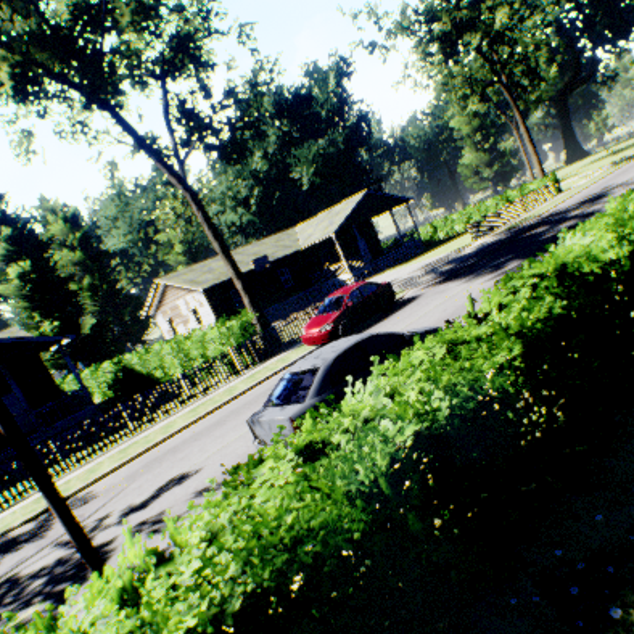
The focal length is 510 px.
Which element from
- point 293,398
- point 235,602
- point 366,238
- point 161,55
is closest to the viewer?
point 235,602

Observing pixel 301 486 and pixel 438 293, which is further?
pixel 438 293

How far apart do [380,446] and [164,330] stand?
46.1m

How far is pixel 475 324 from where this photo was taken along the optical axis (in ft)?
20.0

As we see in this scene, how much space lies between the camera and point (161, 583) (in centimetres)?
341

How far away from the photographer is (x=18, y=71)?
83.5 feet

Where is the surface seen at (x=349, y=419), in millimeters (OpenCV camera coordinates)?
(289, 874, 4273)

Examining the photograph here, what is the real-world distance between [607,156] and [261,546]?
81.9 m

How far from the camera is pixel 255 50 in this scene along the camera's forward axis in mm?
29893

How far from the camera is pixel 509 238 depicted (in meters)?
28.6

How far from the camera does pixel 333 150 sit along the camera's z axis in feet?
192

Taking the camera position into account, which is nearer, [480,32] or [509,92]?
[480,32]

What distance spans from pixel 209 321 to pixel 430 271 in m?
19.0

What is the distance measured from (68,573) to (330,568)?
8217 mm

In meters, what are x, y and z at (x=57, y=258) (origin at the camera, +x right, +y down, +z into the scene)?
(-33.61, -7.22, 72.34)

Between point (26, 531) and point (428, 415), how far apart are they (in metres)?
13.2

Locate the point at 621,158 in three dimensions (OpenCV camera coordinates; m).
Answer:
(31.81, -16.34, 52.55)

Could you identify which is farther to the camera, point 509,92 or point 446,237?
point 446,237

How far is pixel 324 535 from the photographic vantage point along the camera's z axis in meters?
3.27

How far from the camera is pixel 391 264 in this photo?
4475cm

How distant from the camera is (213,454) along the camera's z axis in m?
12.7

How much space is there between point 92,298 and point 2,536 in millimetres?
57648

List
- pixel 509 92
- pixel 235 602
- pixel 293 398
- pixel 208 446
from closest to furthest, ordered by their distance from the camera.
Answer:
pixel 235 602 → pixel 293 398 → pixel 208 446 → pixel 509 92
